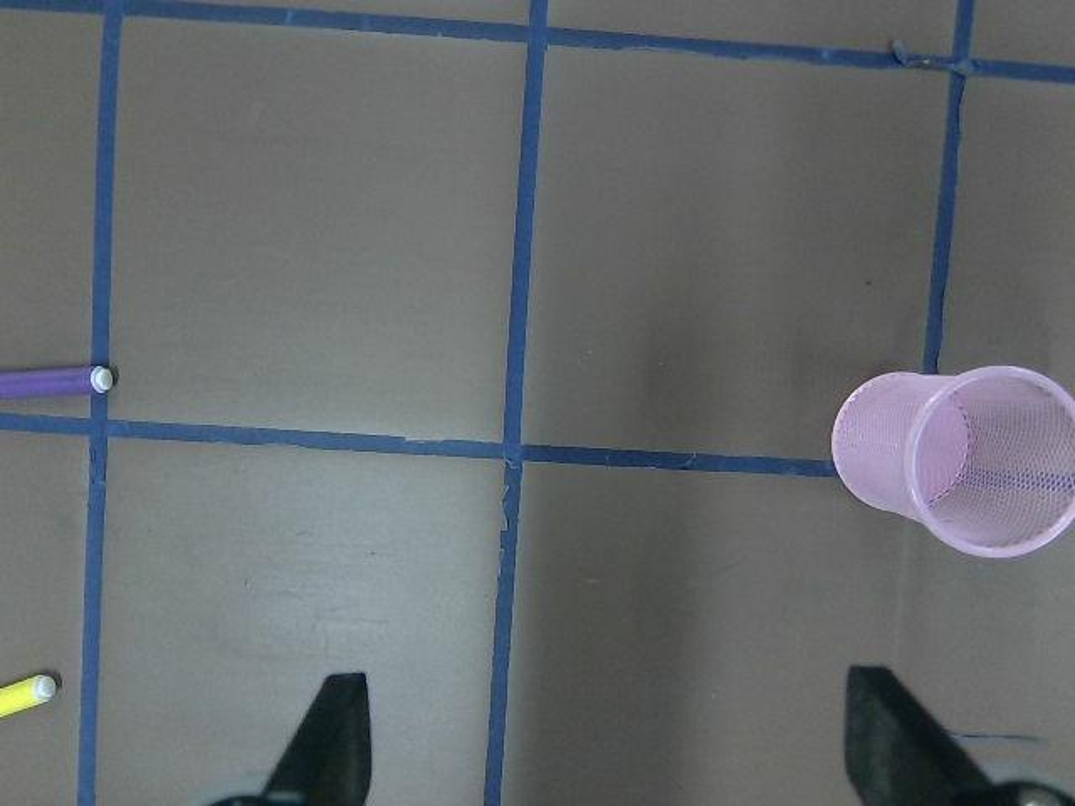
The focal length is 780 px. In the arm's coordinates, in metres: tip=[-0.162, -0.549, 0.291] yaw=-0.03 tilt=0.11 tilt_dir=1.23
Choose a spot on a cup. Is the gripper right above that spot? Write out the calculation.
Cup: at (958, 462)
Going straight down, the gripper lands at: (551, 497)
Offset right in the picture ≈ 0.241 m
Offset up in the picture ≈ 0.016 m
Picture right, in the arm's axes = (cos(yaw), sin(yaw)) = (cos(-0.03), sin(-0.03)) = (1.000, -0.030)
Picture up, in the arm's axes = (-sin(yaw), cos(yaw)) = (0.030, 1.000)
Move = offset right × picture right + offset up × picture up = 0.241 × (1.000, -0.030) + 0.016 × (0.030, 1.000) = (0.241, 0.009) m
Goal = tip + move = (-0.162, -0.549) + (0.241, 0.009) = (0.079, -0.540) m
Length of the move = √(0.241² + 0.009²) = 0.241 m
Lined up (within 0.02 m)? 0.241 ≥ 0.02, so no
